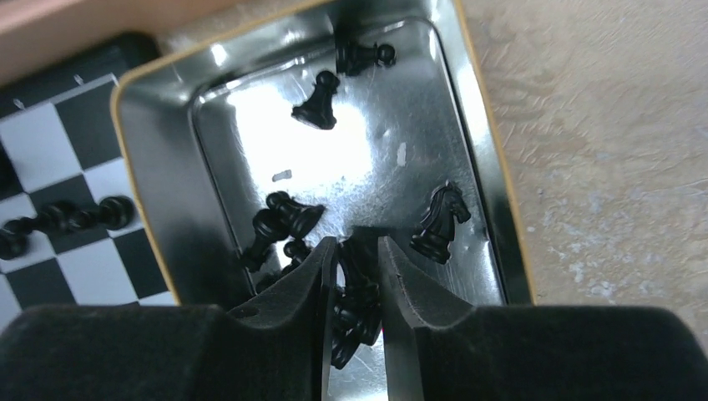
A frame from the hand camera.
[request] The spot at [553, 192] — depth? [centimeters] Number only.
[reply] 15.4
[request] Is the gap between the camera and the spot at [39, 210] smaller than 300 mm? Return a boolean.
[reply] true
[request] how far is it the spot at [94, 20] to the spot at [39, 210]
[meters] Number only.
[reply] 0.089
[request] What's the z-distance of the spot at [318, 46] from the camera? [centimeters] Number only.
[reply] 14.7
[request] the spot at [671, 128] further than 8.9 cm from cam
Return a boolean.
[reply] true
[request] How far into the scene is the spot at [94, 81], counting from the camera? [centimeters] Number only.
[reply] 15.2
